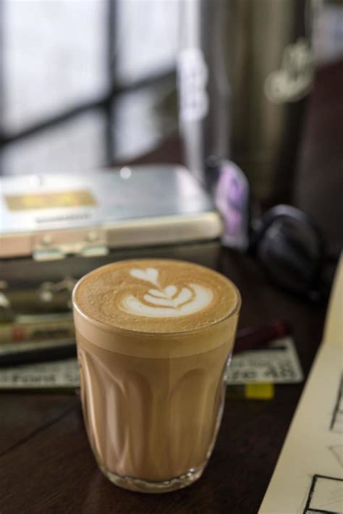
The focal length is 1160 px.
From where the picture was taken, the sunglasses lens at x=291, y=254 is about 766 mm away.
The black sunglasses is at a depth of 777 mm.
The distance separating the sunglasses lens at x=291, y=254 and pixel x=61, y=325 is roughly 176 mm.
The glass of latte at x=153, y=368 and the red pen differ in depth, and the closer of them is the glass of latte.
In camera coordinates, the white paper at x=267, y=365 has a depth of 657 mm.
